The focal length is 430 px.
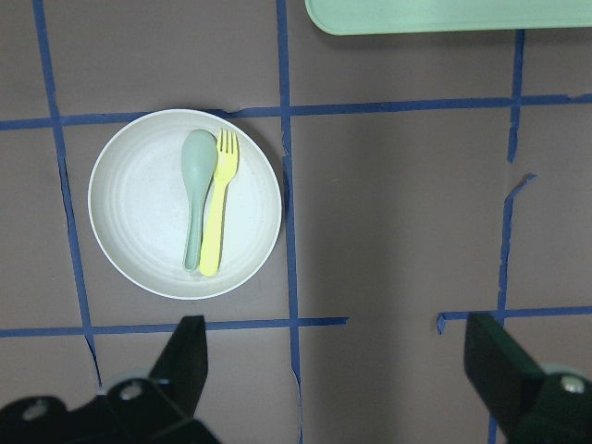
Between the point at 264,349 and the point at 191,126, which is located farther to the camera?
the point at 264,349

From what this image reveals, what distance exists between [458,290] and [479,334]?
0.383 metres

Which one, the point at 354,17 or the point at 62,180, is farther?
the point at 62,180

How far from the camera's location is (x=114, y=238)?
0.466 metres

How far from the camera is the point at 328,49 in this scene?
43.5 cm

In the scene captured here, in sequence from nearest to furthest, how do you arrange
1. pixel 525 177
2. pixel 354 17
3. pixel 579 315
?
1. pixel 354 17
2. pixel 525 177
3. pixel 579 315

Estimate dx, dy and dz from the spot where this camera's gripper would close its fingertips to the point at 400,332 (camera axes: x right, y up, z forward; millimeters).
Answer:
(102, -92, 345)

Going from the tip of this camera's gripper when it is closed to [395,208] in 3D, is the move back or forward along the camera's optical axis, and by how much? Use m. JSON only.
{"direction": "forward", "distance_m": 0.312}

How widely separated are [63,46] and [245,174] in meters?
0.221

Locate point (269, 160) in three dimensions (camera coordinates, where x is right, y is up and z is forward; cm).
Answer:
(-3.6, 6.4, 46.3)

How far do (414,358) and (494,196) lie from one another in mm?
208

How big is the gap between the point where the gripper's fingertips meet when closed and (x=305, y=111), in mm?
328

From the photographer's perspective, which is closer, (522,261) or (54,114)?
(54,114)

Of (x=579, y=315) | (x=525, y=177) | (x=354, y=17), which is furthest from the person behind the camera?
(x=579, y=315)

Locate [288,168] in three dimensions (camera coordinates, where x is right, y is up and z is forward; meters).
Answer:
(-0.017, 0.056, 0.465)

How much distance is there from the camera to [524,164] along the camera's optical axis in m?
0.461

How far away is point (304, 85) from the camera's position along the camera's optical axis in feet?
1.454

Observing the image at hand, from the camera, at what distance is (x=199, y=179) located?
44.8 cm

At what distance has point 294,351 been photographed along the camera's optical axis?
1.672 ft

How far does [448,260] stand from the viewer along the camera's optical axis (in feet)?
1.591

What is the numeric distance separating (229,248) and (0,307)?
276mm

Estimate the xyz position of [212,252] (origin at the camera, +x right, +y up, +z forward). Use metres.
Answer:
(-0.097, -0.034, 0.462)

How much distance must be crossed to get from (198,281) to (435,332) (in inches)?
10.98

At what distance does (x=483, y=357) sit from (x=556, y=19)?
42.8cm

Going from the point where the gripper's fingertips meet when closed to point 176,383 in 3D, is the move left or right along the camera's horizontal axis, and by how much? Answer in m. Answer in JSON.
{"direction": "left", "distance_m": 0.044}

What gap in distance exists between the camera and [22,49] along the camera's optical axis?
43.2 centimetres

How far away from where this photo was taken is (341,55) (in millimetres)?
436
